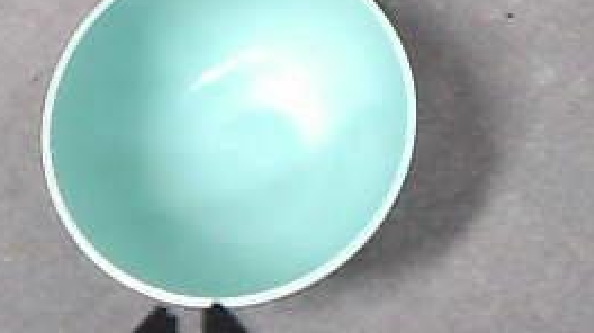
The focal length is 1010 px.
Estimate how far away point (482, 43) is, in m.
0.36
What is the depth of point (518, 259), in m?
0.34
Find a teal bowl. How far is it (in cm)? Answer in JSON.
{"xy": [232, 124], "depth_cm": 37.4}
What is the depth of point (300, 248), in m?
0.34
